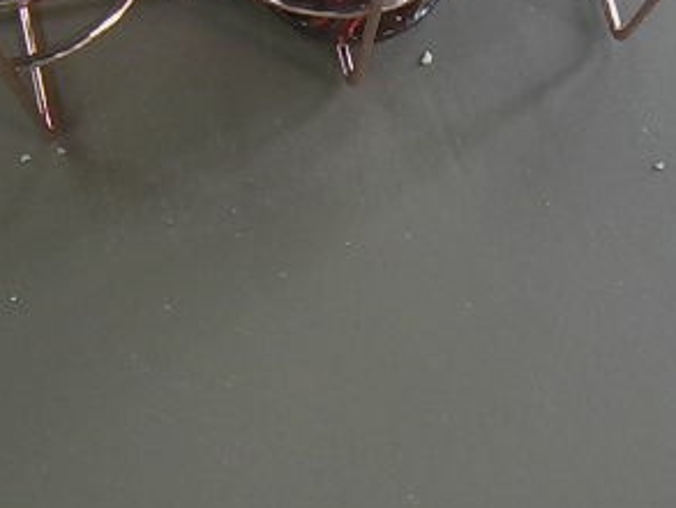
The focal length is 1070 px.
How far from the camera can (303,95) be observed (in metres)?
0.336

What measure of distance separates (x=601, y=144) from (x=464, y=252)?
5.8 cm

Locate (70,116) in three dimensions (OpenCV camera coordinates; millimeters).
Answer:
(-78, -40, 329)

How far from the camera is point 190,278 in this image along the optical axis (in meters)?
0.322

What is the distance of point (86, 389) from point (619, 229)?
0.168m

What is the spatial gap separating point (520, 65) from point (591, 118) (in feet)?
0.094

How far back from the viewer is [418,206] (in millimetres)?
332

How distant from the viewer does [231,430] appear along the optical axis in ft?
1.031

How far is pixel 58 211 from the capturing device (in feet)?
1.062

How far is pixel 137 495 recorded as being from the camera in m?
0.309

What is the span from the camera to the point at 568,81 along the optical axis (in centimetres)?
34.4

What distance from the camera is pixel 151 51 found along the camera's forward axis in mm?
336

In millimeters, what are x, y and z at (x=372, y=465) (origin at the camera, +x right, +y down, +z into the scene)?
(10, 62, 315)

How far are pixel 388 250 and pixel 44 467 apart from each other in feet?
0.378

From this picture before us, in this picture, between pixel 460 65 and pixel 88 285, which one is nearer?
pixel 88 285

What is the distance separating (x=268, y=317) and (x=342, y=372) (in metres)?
0.027

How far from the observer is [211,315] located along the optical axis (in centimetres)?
32.0

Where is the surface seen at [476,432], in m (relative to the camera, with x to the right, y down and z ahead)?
(0.041, 0.054, 0.319)

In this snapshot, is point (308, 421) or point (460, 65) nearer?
point (308, 421)
